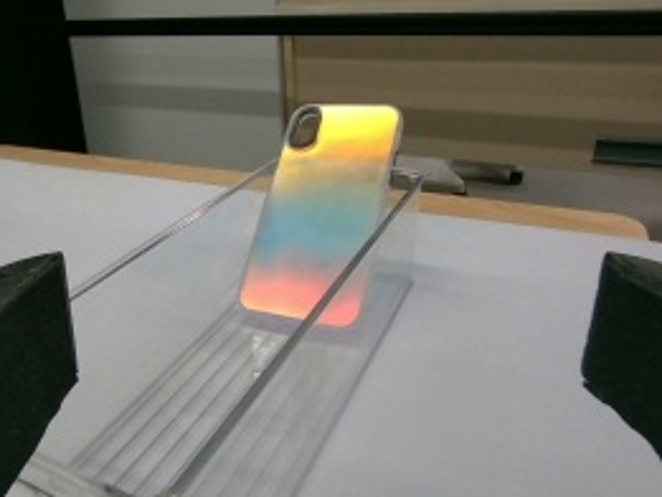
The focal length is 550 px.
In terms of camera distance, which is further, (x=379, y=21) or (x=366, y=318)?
(x=379, y=21)

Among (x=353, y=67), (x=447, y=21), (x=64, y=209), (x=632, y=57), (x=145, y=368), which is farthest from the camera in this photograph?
(x=353, y=67)

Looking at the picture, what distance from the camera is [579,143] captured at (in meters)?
1.352

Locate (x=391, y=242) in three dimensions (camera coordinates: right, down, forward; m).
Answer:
(0.030, -0.003, 0.283)

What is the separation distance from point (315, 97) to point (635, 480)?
4.621ft

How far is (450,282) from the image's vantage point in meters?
0.360

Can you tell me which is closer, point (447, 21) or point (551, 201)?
point (447, 21)

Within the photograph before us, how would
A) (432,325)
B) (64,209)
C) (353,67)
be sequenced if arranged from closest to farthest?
(432,325)
(64,209)
(353,67)

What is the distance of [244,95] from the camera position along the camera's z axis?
1.564m

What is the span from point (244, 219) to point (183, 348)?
0.086 metres

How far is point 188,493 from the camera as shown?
5.28 inches

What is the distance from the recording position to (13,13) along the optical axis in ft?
4.380

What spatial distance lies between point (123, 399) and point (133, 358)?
0.063ft

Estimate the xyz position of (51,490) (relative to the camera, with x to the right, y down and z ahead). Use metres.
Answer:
(-0.074, 0.064, 0.139)

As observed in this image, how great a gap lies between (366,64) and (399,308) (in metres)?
1.217

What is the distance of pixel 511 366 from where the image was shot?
0.939 feet

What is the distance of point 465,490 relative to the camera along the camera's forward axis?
0.219 m

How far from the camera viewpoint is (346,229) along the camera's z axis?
0.317m

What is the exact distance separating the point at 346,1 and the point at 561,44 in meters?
0.509

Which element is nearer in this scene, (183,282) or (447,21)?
(183,282)

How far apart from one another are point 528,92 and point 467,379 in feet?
3.964

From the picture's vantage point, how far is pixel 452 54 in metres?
1.349

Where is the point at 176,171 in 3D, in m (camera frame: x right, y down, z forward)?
(-0.181, -0.090, 0.627)
